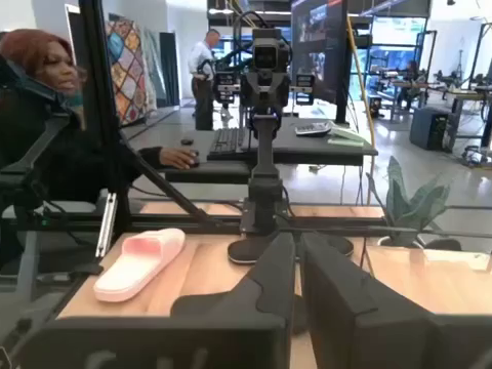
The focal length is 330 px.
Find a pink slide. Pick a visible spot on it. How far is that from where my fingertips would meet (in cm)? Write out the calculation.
Where the fingertips would meet: pixel (302, 244), depth ≈ 10.9 cm
Pink slide: pixel (152, 249), depth ≈ 69.5 cm
Ahead = object depth - fingertip depth = 69.5 - 10.9 = 58.6 cm
Right of the fingertips ≈ -25.6 cm
Down from the fingertips ≈ 11.1 cm
Straight-line distance = sqrt(ahead^2 + right^2 + down^2) = sqrt(58.6^2 + (-25.6)^2 + 11.1^2) = 64.9 cm
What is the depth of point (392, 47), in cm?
518.1
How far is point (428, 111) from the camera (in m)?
4.621
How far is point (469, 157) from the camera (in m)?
4.294
